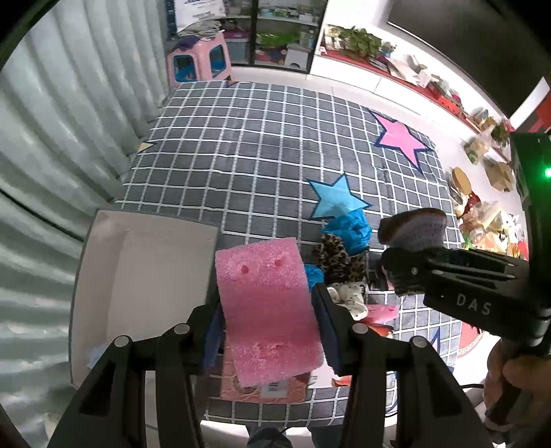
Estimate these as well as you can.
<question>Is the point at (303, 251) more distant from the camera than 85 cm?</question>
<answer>no</answer>
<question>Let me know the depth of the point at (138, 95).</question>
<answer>80.6 cm</answer>
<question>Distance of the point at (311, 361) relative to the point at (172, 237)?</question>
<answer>29.9 cm</answer>
